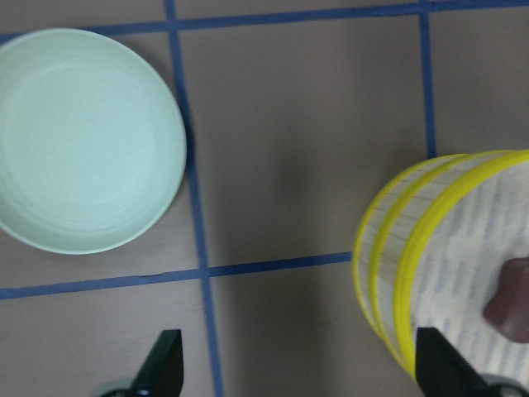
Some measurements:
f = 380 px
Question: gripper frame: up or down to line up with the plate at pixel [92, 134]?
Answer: up

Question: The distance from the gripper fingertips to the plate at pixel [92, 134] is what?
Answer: about 0.298 m

